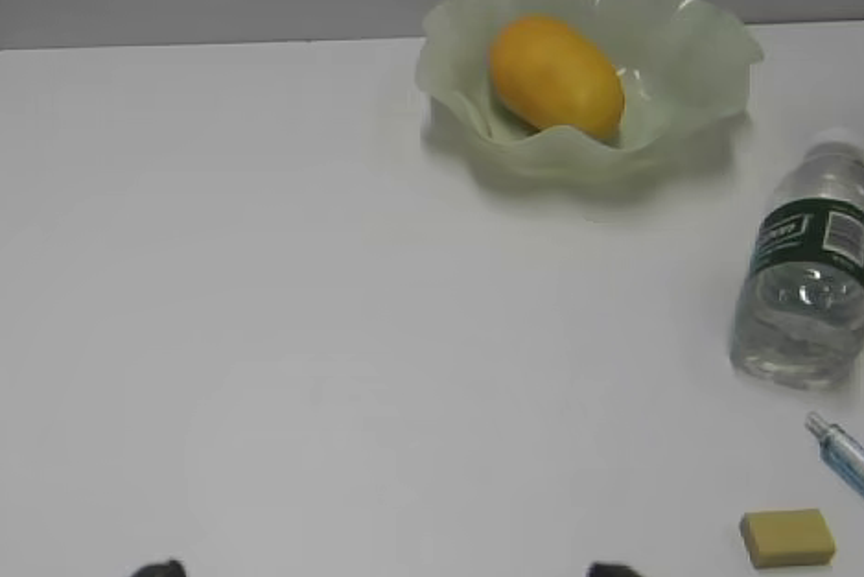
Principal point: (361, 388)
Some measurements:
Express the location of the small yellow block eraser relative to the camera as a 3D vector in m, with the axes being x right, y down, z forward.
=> (0.177, 0.063, 0.382)
